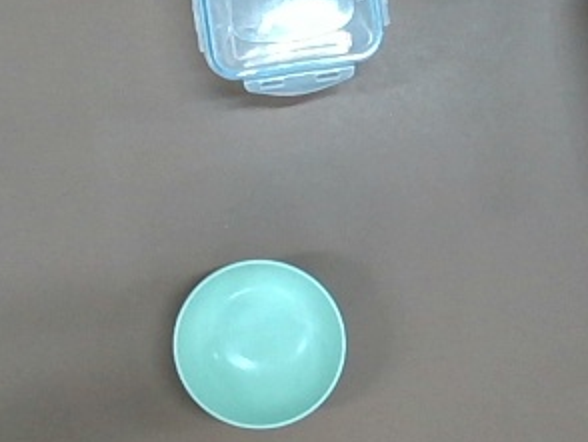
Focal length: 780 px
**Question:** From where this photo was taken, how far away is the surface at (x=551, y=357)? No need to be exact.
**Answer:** about 653 millimetres

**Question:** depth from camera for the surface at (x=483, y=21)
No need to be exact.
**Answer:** about 631 millimetres

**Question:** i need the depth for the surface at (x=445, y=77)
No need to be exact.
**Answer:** about 634 millimetres

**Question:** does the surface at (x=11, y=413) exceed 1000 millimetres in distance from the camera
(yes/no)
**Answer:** no

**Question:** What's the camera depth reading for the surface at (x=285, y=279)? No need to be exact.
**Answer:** about 633 millimetres

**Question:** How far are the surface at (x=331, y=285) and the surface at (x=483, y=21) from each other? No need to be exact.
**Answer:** about 248 millimetres

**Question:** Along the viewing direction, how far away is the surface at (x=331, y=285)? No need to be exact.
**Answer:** about 647 millimetres

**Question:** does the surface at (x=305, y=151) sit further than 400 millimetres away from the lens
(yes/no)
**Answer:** yes

